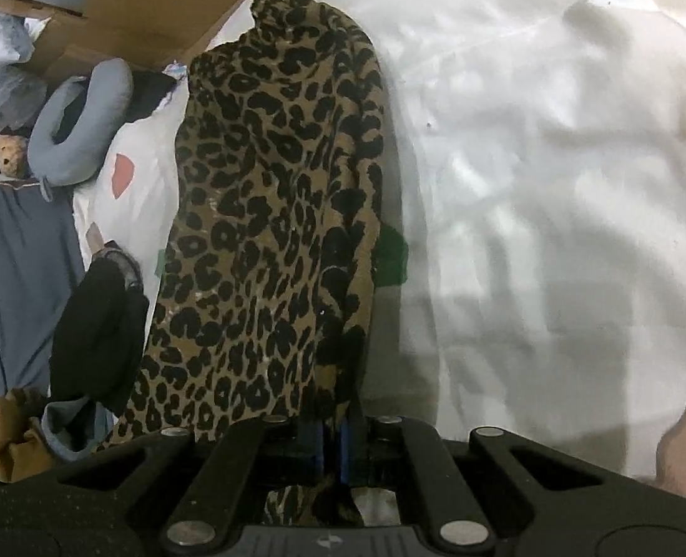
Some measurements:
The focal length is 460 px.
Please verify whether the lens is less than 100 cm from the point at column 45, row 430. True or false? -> True
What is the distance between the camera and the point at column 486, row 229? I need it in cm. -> 18.1 cm or so.
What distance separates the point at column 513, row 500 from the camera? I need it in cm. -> Maybe 6.5 cm.
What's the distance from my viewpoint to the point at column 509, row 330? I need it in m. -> It's roughly 0.164 m from the lens.
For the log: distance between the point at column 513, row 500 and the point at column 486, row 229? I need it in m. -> roughly 0.132 m
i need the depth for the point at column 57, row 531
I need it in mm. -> I'd estimate 47 mm.
